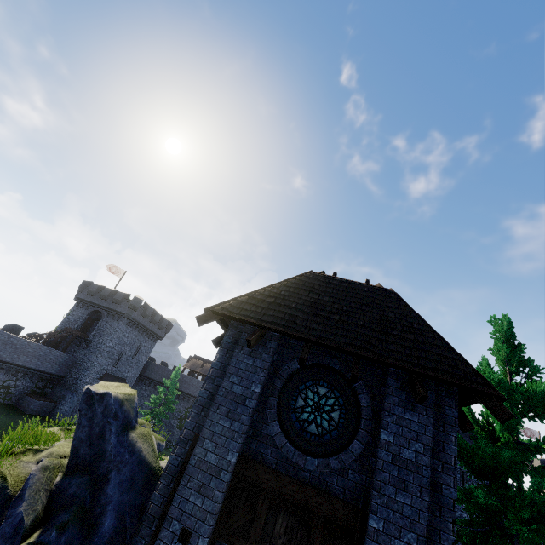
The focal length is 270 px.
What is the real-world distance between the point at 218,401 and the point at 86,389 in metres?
3.80

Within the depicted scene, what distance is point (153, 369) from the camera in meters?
48.9

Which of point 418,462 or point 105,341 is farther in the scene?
point 105,341

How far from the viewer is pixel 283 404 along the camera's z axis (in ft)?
22.3

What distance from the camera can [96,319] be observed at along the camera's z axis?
41094mm

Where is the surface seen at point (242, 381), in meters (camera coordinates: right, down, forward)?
(-0.76, 2.74, 6.82)

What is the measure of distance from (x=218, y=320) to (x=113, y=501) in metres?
4.56

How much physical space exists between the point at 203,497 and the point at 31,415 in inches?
1463

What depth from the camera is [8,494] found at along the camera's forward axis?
19.2ft

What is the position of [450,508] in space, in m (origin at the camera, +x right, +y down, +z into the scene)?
(3.43, 4.57, 5.27)

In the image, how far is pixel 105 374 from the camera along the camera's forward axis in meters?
37.8

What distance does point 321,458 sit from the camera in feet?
20.0

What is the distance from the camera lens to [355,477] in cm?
580

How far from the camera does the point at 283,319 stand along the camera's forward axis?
7535 mm

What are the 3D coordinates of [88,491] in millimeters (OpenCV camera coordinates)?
(-3954, 4724, 5871)

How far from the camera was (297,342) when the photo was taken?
7.47 m

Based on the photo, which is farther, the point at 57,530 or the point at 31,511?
the point at 31,511

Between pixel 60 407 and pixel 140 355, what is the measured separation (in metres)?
12.4

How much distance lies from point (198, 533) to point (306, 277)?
729 cm

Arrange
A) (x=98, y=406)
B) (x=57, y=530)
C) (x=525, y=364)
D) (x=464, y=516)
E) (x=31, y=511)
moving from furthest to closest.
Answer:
(x=464, y=516)
(x=525, y=364)
(x=98, y=406)
(x=31, y=511)
(x=57, y=530)

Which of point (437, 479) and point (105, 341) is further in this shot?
point (105, 341)

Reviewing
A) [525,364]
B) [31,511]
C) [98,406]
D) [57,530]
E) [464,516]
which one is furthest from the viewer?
[464,516]

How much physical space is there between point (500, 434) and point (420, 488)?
4569 mm
